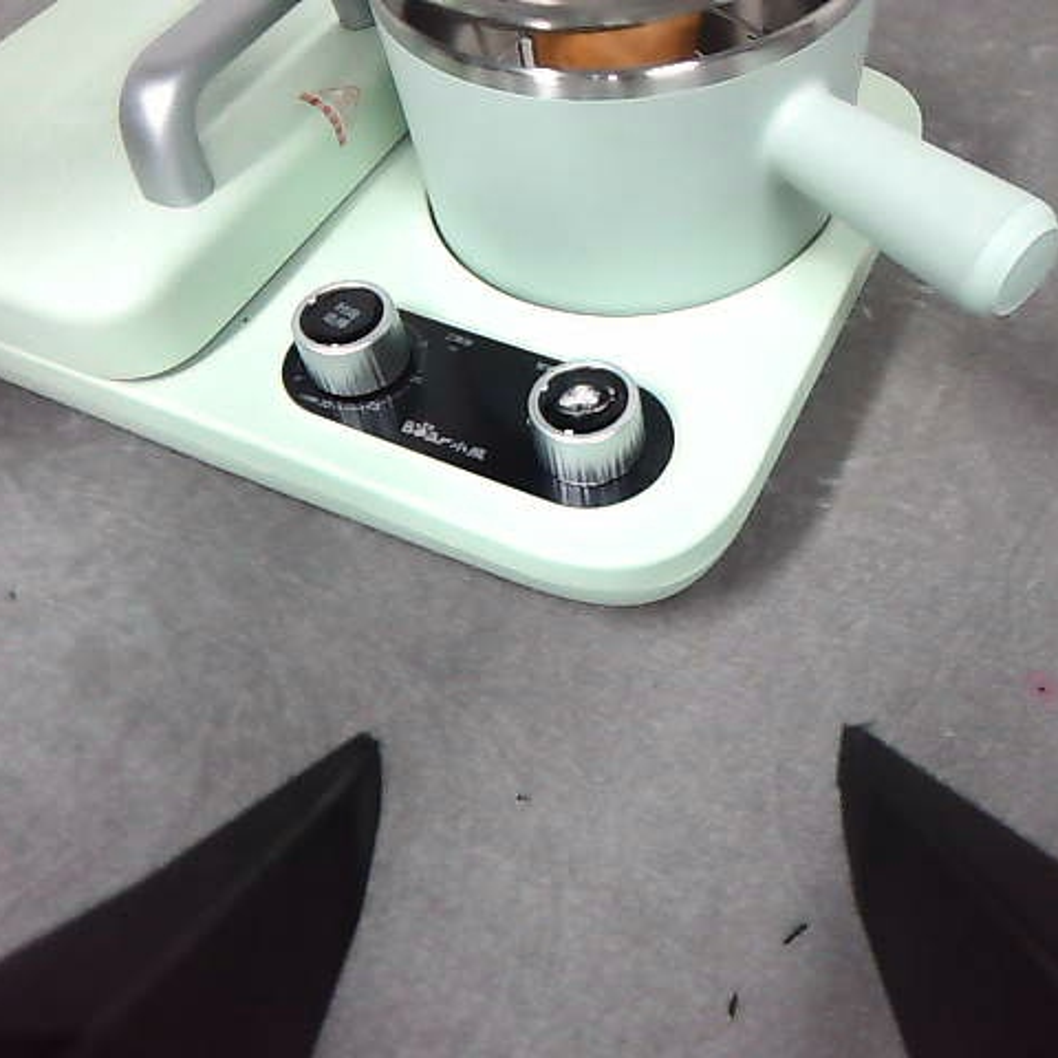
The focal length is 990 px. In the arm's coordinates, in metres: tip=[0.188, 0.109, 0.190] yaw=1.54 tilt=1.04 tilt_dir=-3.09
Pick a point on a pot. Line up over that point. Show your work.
Pot: pixel (609, 175)
Going straight down, the gripper lands at: (690, 1048)
Error right in the image ≈ -0.007 m
Error up in the image ≈ 0.203 m
Image right, in the arm's axes = (cos(yaw), sin(yaw)) = (cos(1.54), sin(1.54)) = (0.031, 1.000)
Image up, in the arm's axes = (-sin(yaw), cos(yaw)) = (-1.000, 0.031)
Move = error right × image right + error up × image up = -0.007 × (0.031, 1.000) + 0.203 × (-1.000, 0.031) = (-0.203, -0.001) m
Goal = tip + move = (0.188, 0.109) + (-0.203, -0.001) = (-0.015, 0.108) m
Length of the move = √((-0.203)² + (-0.001)²) = 0.203 m
Lined up before moving (within 0.02 m)? 0.203 ≥ 0.02, so no
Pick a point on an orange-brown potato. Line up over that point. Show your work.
Orange-brown potato: pixel (609, 40)
Going straight down, the gripper lands at: (690, 1048)
Error right in the image ≈ -0.002 m
Error up in the image ≈ 0.211 m
Image right, in the arm's axes = (cos(yaw), sin(yaw)) = (cos(1.54), sin(1.54)) = (0.031, 1.000)
Image up, in the arm's axes = (-sin(yaw), cos(yaw)) = (-1.000, 0.031)
Move = error right × image right + error up × image up = -0.002 × (0.031, 1.000) + 0.211 × (-1.000, 0.031) = (-0.211, 0.005) m
Goal = tip + move = (0.188, 0.109) + (-0.211, 0.005) = (-0.023, 0.114) m
Length of the move = √((-0.211)² + 0.005²) = 0.211 m
Lined up before moving (within 0.02 m)? 0.211 ≥ 0.02, so no
